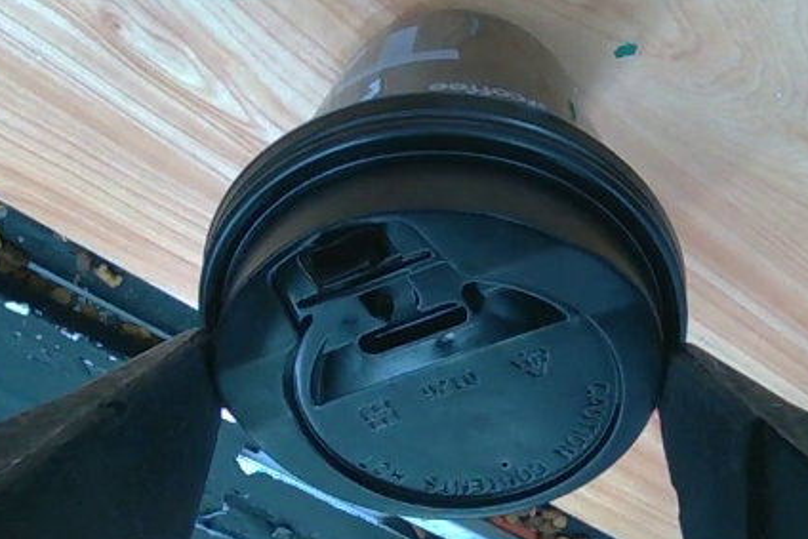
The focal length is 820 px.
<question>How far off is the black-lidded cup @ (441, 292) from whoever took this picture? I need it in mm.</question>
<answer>128 mm.</answer>
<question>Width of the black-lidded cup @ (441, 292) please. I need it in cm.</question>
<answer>8.1 cm.</answer>
